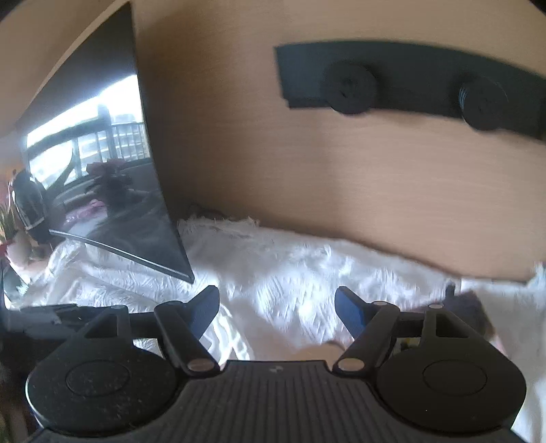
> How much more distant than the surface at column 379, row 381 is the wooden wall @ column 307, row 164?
0.290m
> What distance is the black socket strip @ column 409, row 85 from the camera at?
0.214m
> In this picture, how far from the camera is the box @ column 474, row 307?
0.238m
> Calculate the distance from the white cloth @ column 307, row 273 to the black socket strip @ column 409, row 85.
0.283m
